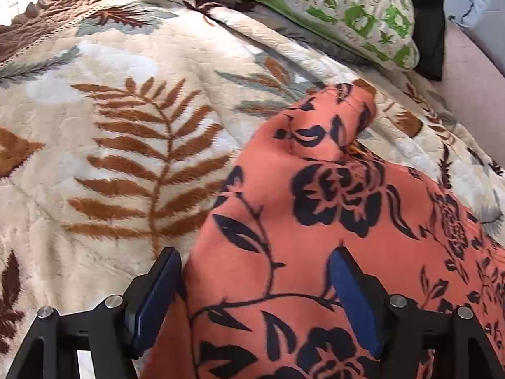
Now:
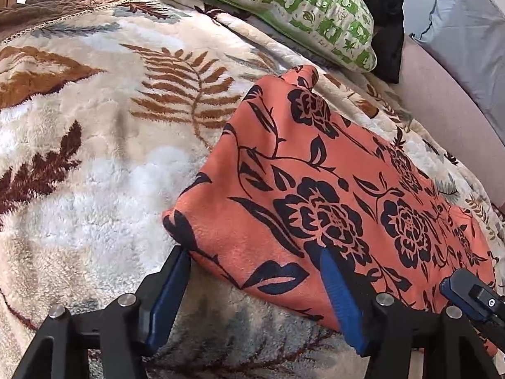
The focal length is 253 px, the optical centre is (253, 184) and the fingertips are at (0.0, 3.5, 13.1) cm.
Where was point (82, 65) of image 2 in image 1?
[19, 139]
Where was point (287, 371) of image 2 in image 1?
out of view
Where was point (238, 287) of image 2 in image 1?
out of view
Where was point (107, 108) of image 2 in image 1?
[38, 234]
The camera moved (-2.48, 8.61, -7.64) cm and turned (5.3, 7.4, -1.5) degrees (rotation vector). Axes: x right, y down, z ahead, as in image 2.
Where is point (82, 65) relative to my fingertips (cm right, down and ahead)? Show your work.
Same point in image 1: (19, 139)
Lens distortion: too large to triangulate
Depth by eye ≈ 18.1 cm
Right of the camera ≈ -16.4 cm
Down from the camera ≈ -11.4 cm
Offset = (right, down, depth) − fingertips = (-16.4, -11.4, 18.1) − (0.0, 3.5, 13.1) = (-16.4, -14.9, 5.0) cm
Between the fingers? no
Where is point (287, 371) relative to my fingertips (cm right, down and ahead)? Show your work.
Same point in image 1: out of view, so can't triangulate
Depth by eye ≈ 11.2 cm
Right of the camera ≈ 1.9 cm
Down from the camera ≈ 10.4 cm
Offset = (right, down, depth) − fingertips = (1.9, 10.4, 11.2) − (0.0, 3.5, 13.1) = (1.9, 6.9, -1.9) cm
Between the fingers? no
